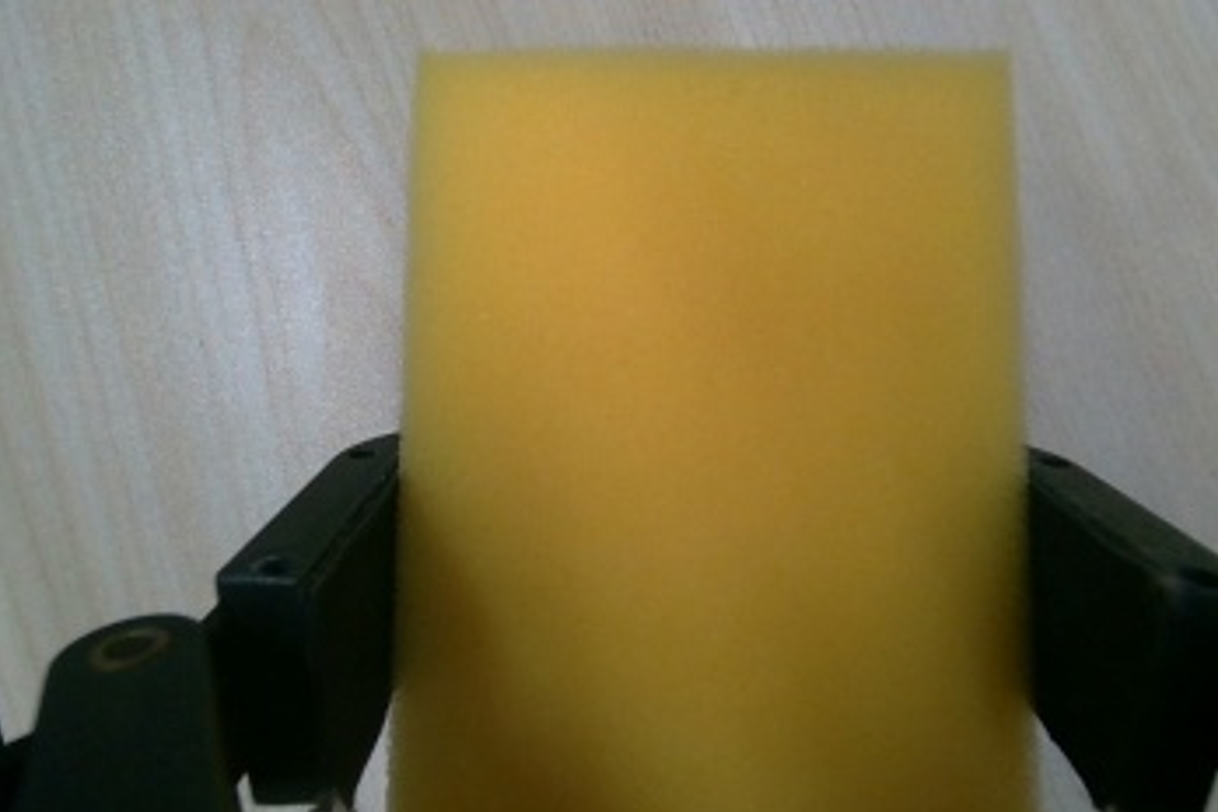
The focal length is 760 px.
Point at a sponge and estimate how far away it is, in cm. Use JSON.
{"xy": [719, 435], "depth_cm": 8.1}
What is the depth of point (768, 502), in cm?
8.0
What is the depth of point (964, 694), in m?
0.080
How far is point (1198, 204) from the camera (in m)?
0.115
